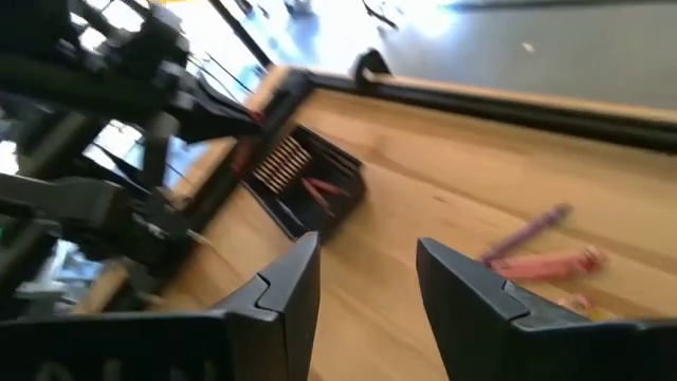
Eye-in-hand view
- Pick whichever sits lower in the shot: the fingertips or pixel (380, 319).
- pixel (380, 319)
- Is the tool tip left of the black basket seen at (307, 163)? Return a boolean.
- false
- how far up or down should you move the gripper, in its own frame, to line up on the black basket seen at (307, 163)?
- down: 8cm
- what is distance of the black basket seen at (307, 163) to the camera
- 49cm
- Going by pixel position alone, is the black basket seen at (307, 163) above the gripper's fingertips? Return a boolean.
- true
